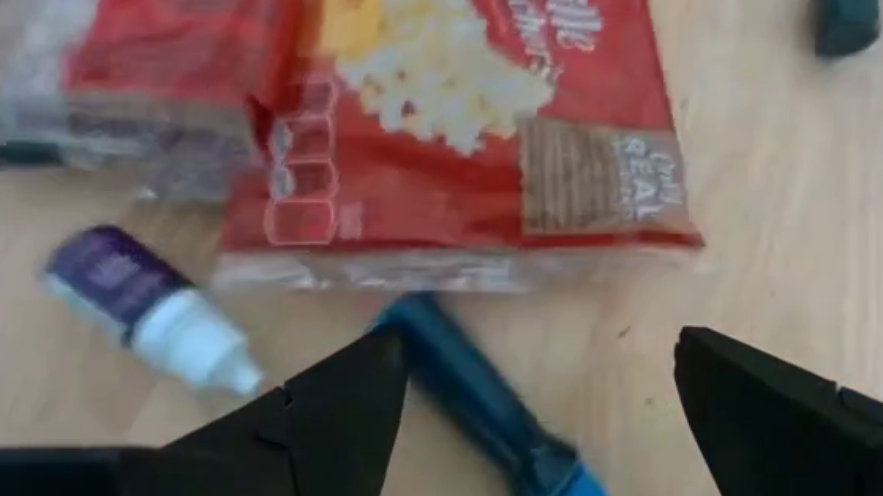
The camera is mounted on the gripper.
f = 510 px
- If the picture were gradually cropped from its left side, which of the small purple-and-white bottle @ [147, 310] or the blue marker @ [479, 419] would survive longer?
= the blue marker
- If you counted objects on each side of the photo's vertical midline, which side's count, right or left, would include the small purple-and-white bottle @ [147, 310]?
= left
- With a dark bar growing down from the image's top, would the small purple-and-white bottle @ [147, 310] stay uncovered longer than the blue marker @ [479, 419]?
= no
